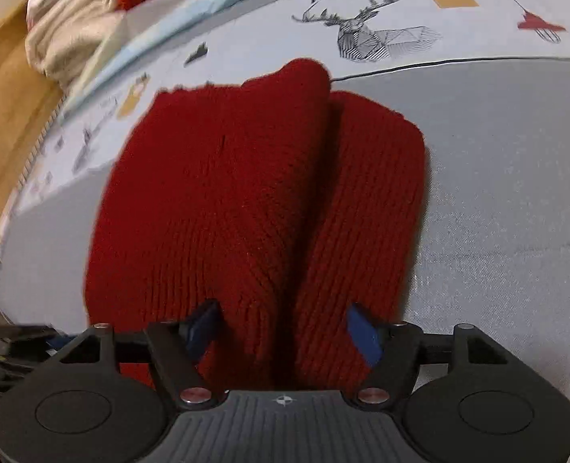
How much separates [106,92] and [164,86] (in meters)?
0.380

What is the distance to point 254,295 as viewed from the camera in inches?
5.40

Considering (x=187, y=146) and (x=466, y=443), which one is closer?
(x=466, y=443)

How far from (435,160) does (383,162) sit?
65 mm

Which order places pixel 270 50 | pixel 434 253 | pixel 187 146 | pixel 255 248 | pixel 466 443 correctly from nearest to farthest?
pixel 466 443, pixel 255 248, pixel 434 253, pixel 187 146, pixel 270 50

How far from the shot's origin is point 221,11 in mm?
550

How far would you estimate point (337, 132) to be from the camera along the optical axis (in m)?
0.178

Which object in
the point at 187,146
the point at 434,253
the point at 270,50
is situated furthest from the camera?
the point at 270,50

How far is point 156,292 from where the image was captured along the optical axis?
16.9 centimetres

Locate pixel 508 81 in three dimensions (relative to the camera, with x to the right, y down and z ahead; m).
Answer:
(0.206, -0.141, 0.195)

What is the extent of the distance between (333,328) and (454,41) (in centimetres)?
31.4

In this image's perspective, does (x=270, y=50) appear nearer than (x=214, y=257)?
No

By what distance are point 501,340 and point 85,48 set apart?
130.2 centimetres

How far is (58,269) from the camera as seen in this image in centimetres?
42.1

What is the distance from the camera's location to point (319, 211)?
0.162 metres

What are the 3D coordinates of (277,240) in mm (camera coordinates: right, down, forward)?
(-4, 4, 147)

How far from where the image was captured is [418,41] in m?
0.259

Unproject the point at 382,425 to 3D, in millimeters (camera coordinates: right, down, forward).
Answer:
(19, 37, 46)

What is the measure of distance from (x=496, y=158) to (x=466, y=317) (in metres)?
0.121

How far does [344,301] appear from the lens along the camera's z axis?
14.8cm

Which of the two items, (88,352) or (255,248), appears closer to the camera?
(88,352)

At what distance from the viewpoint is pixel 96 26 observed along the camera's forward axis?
69.5 cm

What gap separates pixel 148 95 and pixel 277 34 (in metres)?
0.278
